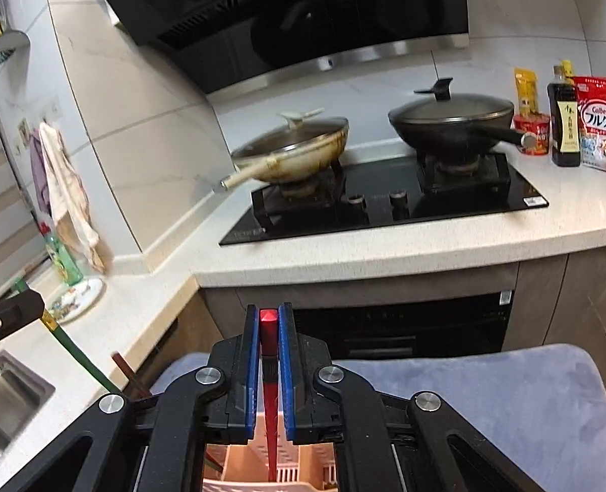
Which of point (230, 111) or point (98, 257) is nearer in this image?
point (98, 257)

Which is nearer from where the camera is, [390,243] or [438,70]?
[390,243]

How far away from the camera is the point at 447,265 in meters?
0.508

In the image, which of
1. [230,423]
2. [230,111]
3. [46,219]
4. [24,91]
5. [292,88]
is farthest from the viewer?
[230,111]

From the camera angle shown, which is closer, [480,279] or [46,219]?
[480,279]

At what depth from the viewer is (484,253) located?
0.479m

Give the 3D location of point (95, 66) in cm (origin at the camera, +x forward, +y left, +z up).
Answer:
(54.7, 50.1, 44.7)

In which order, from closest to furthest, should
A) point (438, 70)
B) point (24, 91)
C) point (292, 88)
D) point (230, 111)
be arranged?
point (24, 91) < point (438, 70) < point (292, 88) < point (230, 111)

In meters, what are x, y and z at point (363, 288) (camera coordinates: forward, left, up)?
(0.590, -0.116, -0.082)

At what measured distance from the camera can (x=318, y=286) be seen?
61.1cm

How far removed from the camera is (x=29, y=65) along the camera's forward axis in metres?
0.468

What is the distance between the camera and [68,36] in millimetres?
455

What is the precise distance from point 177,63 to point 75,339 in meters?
0.861

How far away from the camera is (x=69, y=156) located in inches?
23.37

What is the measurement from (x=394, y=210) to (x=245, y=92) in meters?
0.661

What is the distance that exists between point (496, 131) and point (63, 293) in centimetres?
113.2

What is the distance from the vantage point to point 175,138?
849 millimetres

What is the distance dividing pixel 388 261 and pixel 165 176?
640 millimetres

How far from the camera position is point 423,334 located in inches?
24.71

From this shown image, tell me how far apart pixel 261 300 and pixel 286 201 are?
0.952 ft

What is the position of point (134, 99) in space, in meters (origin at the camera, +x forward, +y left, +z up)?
(0.689, 0.447, 0.400)

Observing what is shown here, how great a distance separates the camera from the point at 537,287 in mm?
500

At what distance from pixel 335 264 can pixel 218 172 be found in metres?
0.675
